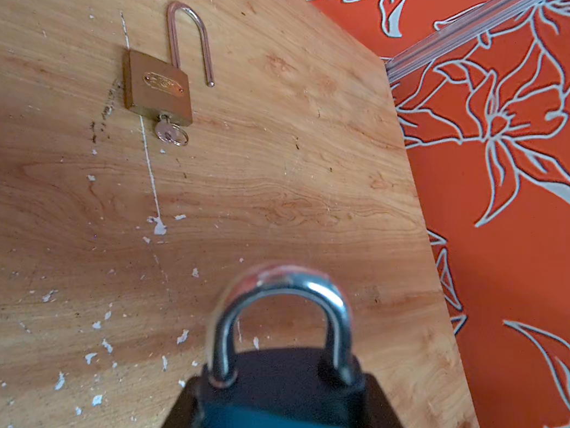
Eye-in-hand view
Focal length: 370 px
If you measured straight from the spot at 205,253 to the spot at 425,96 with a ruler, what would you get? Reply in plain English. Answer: approx 66.2 centimetres
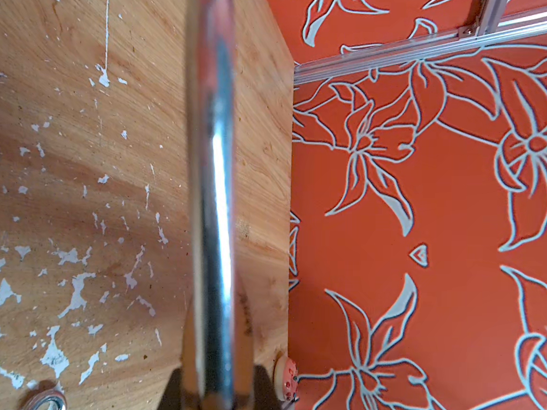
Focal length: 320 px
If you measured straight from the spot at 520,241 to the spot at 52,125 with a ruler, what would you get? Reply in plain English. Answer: approx 77.2 centimetres
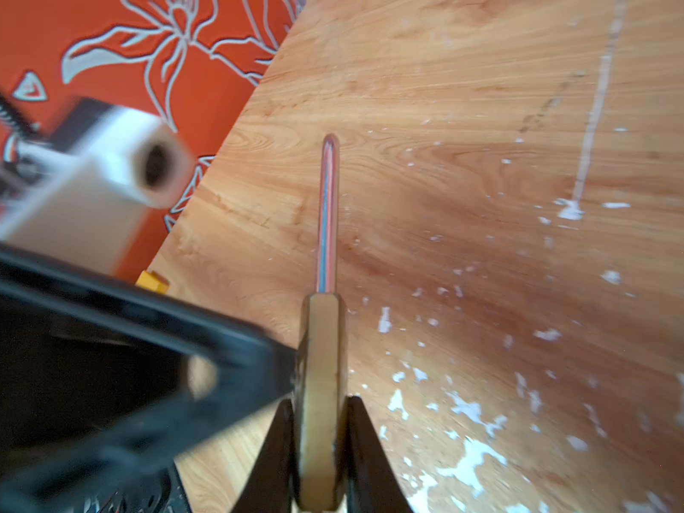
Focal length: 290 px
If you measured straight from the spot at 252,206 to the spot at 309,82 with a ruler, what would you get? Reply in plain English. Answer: approx 21.7 centimetres
